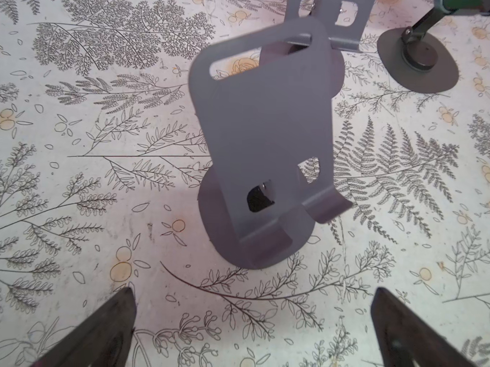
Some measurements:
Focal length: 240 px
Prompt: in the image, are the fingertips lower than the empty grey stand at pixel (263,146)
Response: Yes.

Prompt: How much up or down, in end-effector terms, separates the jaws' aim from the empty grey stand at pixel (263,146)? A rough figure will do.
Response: 5 centimetres up.

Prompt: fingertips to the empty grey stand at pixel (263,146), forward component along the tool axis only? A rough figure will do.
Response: 3 centimetres.

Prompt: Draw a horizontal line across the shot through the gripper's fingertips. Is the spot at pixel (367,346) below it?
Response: Yes.

